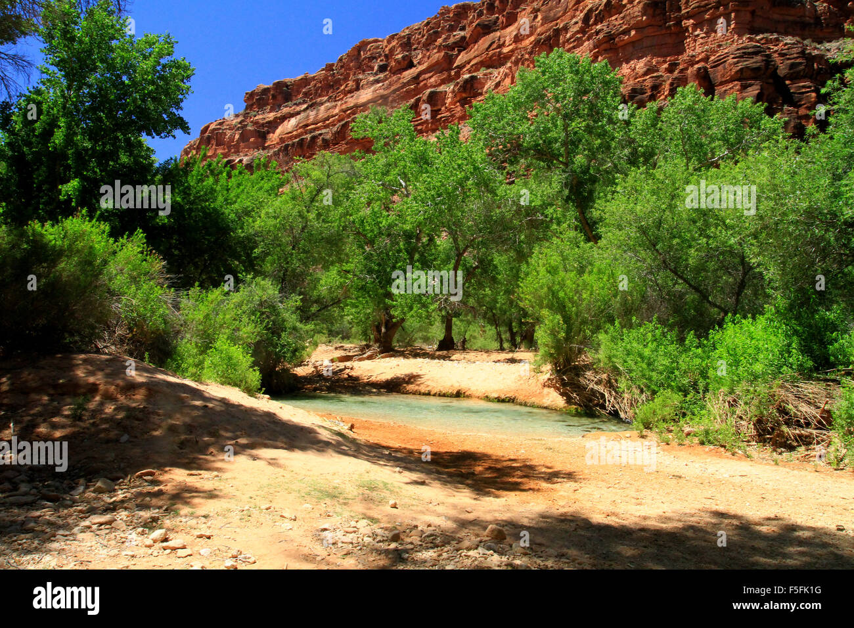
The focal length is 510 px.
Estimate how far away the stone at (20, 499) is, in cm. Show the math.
Opposite edges: (2, 501), (37, 499)
Physical span: about 32.0 cm
Apparent span = sqrt((37 - 2)^2 + (501 - 499)^2) = 35 px
Distance from the camera = focal length * physical span / apparent span = 510 * 32.0 / 35 = 466.3 cm
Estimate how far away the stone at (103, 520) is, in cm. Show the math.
Opposite edges: (87, 519), (116, 519)
Physical span: about 24.4 cm
Apparent span = 116 - 87 = 29 px
Distance from the camera = focal length * physical span / apparent span = 510 * 24.4 / 29 = 429.1 cm
